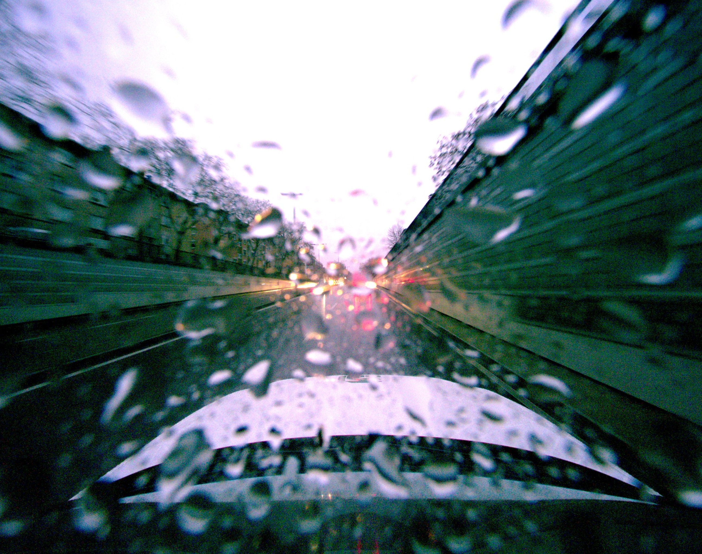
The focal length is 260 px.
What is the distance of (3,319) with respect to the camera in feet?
33.5

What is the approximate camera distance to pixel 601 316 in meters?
3.13

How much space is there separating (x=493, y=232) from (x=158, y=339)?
796 cm

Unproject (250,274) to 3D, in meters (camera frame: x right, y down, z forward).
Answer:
(-13.36, -0.10, 33.18)

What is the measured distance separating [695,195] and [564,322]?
196cm

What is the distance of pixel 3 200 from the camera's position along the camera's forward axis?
20853mm

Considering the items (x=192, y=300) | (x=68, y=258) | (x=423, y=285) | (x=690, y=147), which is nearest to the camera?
(x=690, y=147)

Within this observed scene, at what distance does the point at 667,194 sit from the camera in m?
2.40

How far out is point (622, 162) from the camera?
2.79 m

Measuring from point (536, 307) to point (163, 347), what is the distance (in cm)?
769

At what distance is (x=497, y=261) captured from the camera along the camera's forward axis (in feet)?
17.8

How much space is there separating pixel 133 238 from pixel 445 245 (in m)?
38.9

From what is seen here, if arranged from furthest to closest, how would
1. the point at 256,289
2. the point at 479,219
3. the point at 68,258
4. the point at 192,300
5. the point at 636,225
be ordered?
the point at 256,289 → the point at 192,300 → the point at 68,258 → the point at 479,219 → the point at 636,225

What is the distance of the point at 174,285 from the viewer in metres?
19.8

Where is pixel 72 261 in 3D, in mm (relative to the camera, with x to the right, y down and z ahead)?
(-13814, -687, 12812)

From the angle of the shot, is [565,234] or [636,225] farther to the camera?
[565,234]

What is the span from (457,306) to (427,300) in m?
3.38

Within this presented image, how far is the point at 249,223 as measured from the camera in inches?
1794

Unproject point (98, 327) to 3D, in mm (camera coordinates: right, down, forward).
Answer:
(-13586, 2731, 13846)

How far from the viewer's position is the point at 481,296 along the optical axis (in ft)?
19.9

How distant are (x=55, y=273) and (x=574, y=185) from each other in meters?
18.8

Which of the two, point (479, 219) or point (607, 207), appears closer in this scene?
point (607, 207)
